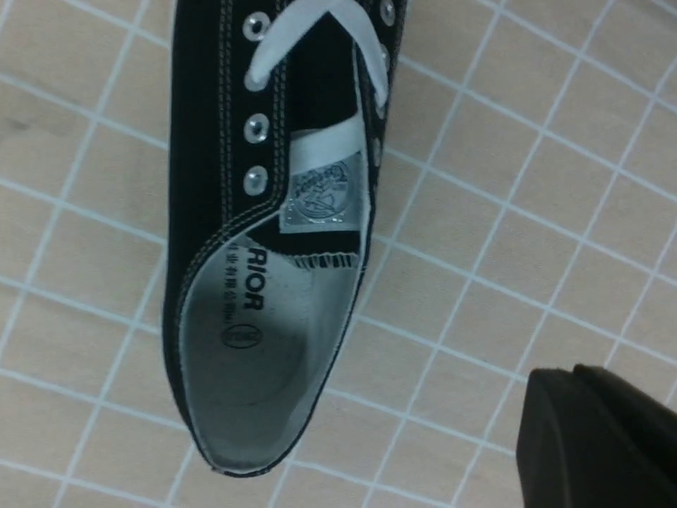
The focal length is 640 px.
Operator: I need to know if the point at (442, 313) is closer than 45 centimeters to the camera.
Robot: yes
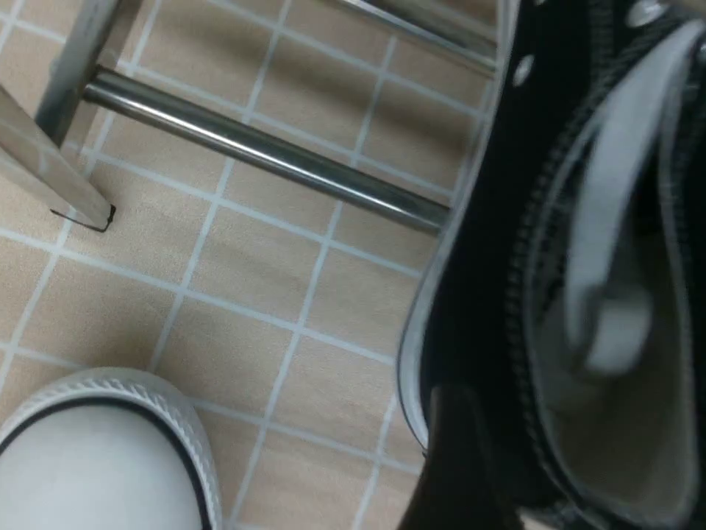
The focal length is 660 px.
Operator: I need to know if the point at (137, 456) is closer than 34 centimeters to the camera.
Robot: yes
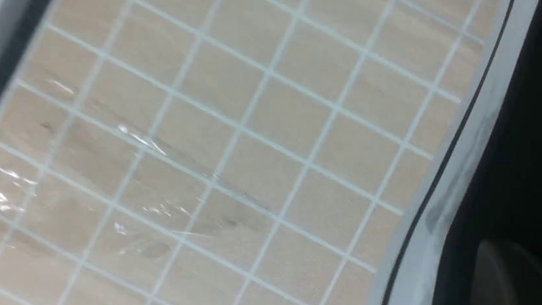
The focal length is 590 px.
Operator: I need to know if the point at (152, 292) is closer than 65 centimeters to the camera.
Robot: yes
